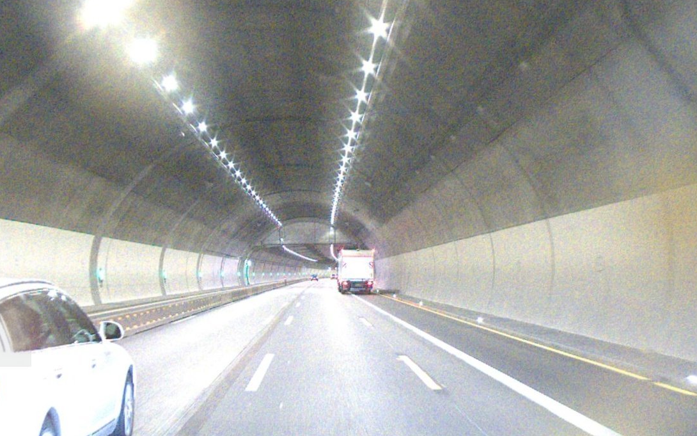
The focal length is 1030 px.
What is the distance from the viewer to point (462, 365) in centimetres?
1822

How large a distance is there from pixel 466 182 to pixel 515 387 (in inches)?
976

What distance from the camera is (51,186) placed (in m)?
35.1

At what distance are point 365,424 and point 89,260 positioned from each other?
36446 millimetres

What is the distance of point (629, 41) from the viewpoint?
17.6 m

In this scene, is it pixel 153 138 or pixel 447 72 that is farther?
pixel 153 138

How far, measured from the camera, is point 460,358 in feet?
65.1

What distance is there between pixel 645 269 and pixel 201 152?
32256mm

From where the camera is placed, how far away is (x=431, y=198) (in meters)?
49.1

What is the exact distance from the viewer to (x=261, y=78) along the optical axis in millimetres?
36819

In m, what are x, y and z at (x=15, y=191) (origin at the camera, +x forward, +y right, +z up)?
(31.88, -10.28, 0.76)

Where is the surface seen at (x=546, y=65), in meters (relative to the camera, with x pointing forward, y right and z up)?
(21.81, 4.14, 3.03)

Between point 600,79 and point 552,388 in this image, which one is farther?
point 600,79

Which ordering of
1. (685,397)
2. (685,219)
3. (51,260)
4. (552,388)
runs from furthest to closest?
(51,260) → (685,219) → (552,388) → (685,397)

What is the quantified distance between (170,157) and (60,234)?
29.6 feet

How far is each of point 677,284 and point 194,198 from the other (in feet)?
154

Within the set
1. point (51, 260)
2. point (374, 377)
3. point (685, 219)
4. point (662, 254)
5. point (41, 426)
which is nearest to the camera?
point (41, 426)

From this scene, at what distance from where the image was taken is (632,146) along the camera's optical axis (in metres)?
20.7

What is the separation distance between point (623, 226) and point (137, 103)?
18.0 meters

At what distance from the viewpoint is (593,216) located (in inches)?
991

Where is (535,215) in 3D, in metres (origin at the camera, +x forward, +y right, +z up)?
(31.39, 5.68, 0.08)

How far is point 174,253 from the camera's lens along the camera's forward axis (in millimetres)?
70772

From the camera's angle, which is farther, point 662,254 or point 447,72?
point 447,72
